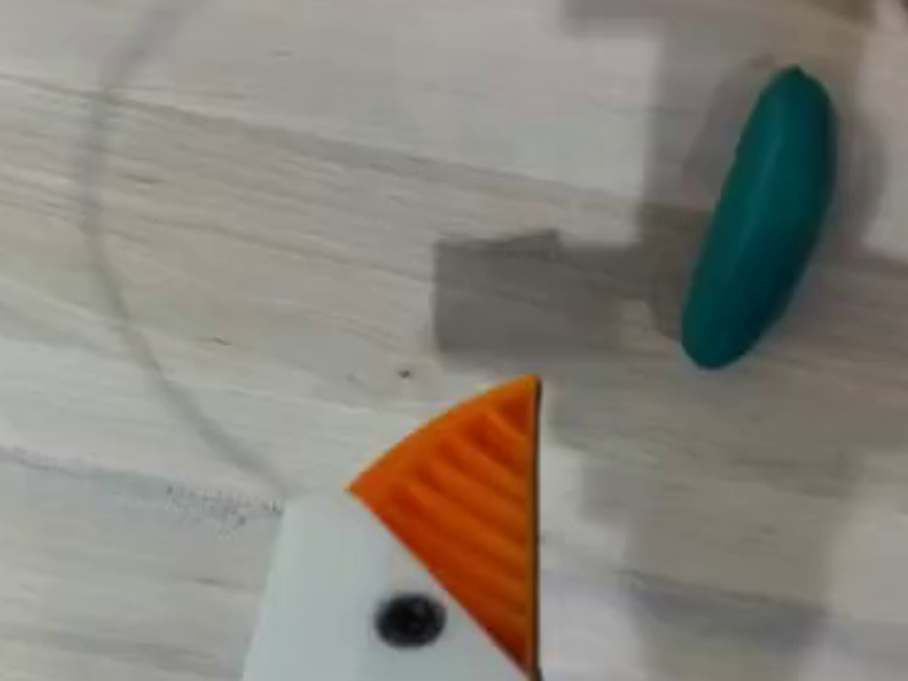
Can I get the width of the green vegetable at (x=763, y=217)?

0.033 m

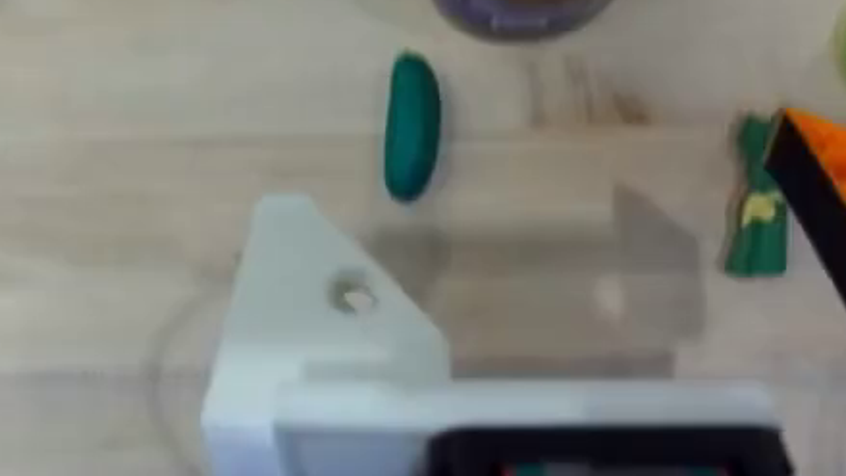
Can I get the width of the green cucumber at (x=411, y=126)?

0.033 m

